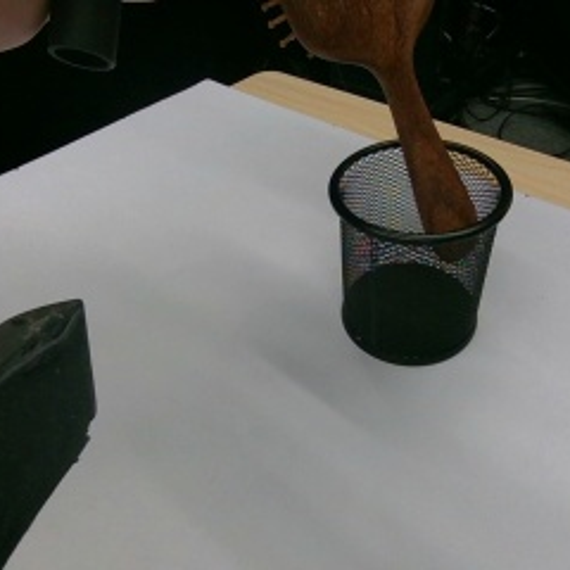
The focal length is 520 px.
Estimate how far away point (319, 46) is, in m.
0.23
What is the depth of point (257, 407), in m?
0.29
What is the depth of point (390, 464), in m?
0.26
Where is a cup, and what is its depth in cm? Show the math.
Location: (409, 290)
Opposite edges: (343, 252), (490, 252)
Size in the image = 490 − 343 = 147 px
True size ≈ 7.3 cm
Distance from the camera = focal length × true size / size in the image = 520 × 7.3 / 147 = 25.8 cm
